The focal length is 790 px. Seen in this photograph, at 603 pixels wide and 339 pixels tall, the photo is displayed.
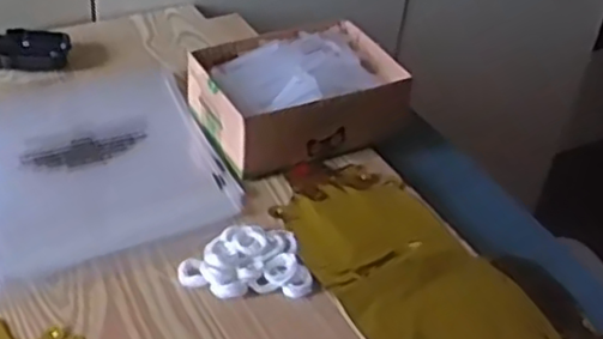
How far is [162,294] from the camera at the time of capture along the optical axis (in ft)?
2.065

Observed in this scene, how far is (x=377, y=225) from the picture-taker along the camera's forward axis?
69.6cm

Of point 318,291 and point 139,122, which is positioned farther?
point 139,122

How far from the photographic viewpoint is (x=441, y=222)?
2.386 ft

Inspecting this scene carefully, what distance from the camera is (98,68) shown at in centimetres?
85.7

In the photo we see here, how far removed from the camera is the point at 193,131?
772 millimetres

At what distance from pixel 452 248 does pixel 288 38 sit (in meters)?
0.272

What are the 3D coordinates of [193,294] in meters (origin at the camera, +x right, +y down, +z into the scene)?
(-0.085, 0.097, 0.632)

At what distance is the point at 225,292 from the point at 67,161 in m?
0.210

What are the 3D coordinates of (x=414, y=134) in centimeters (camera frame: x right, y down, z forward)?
(11.3, -3.6, 79.0)

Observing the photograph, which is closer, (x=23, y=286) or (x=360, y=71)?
(x=23, y=286)

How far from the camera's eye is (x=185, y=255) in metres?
0.659

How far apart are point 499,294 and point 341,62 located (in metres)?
0.277

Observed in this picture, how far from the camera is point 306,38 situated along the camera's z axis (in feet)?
2.619

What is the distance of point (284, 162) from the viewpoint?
0.735m

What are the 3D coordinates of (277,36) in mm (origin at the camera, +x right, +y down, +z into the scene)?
(-25, -138, 801)

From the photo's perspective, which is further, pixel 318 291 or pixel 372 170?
pixel 372 170

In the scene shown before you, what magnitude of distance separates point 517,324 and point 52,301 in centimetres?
35.9

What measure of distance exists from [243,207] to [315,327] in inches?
5.51

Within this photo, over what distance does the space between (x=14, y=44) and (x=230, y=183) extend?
1.014 ft

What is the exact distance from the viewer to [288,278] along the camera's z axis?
0.644m
